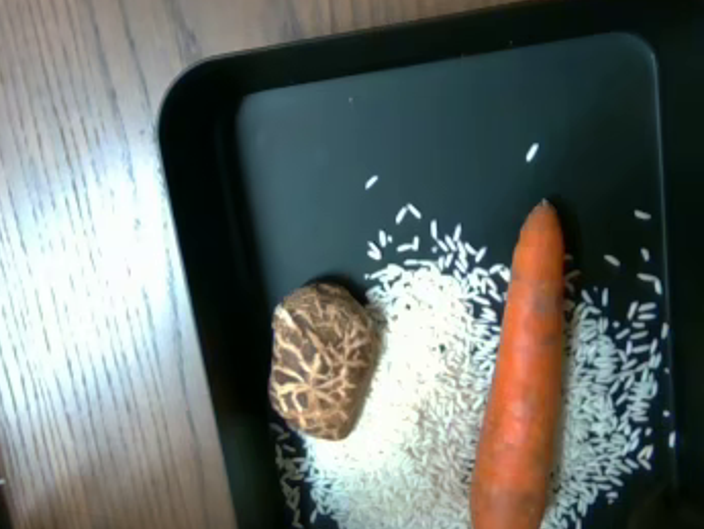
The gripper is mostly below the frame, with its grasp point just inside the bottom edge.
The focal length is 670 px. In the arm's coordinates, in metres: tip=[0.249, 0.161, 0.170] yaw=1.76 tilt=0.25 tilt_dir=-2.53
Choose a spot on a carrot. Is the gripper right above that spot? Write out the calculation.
Carrot: at (517, 438)
Going straight down, the gripper lands at: (366, 276)
Offset right in the picture ≈ 0.060 m
Offset up in the picture ≈ -0.055 m
Picture right, in the arm's axes = (cos(yaw), sin(yaw)) = (cos(1.76), sin(1.76)) = (-0.188, 0.982)
Picture up, in the arm's axes = (-sin(yaw), cos(yaw)) = (-0.982, -0.188)
Move = offset right × picture right + offset up × picture up = 0.060 × (-0.188, 0.982) + (-0.055) × (-0.982, -0.188) = (0.043, 0.069) m
Target = tip + move = (0.249, 0.161) + (0.043, 0.069) = (0.292, 0.230) m
Distance to move = √(0.043² + 0.069²) = 0.081 m
Lined up (within 0.02 m)? 0.081 ≥ 0.02, so no
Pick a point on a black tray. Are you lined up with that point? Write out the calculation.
Black tray: at (590, 74)
Going straight down, the gripper lands at: (366, 276)
Offset right in the picture ≈ 0.079 m
Offset up in the picture ≈ 0.079 m
Picture right, in the arm's axes = (cos(yaw), sin(yaw)) = (cos(1.76), sin(1.76)) = (-0.188, 0.982)
Picture up, in the arm's axes = (-sin(yaw), cos(yaw)) = (-0.982, -0.188)
Move = offset right × picture right + offset up × picture up = 0.079 × (-0.188, 0.982) + 0.079 × (-0.982, -0.188) = (-0.092, 0.063) m
Target = tip + move = (0.249, 0.161) + (-0.092, 0.063) = (0.157, 0.224) m
Distance to move = √((-0.092)² + 0.063²) = 0.112 m
Lined up (within 0.02 m)? 0.112 ≥ 0.02, so no
